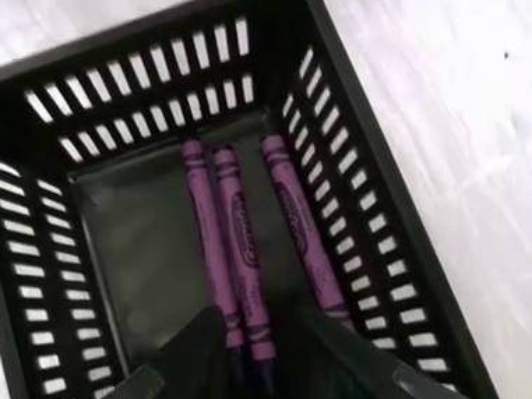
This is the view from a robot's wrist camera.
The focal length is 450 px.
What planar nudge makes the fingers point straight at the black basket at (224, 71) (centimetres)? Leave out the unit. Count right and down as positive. [-0.8, -6.0]
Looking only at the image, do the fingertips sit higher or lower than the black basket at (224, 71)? lower
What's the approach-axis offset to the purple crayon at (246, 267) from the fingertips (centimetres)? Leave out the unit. 5.3
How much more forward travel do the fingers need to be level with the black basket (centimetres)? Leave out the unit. 6.9
